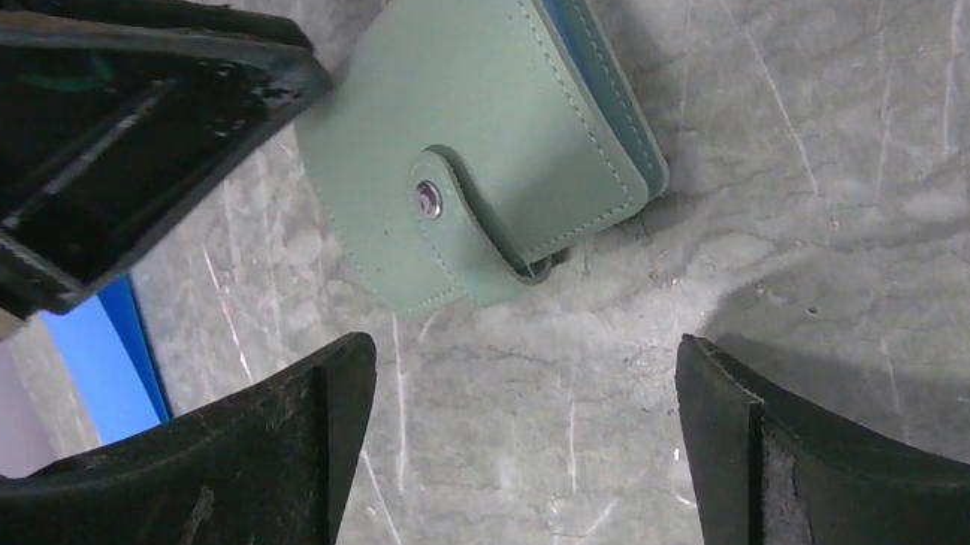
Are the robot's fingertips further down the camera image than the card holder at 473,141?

Yes.

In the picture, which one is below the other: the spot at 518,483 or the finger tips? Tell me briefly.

The spot at 518,483 appears below the finger tips in the picture.

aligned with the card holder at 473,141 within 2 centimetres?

no

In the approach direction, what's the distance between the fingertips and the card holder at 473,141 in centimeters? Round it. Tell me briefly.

4 centimetres in the pointing direction.

